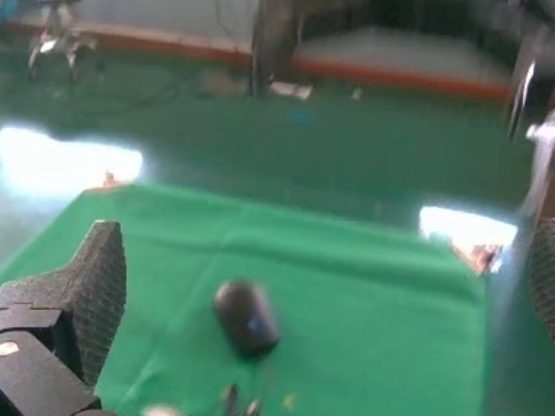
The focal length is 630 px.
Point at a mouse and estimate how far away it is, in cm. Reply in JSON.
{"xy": [240, 303], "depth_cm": 72.7}
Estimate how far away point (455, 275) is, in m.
0.840
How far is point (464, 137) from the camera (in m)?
3.101
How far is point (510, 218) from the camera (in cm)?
251.0
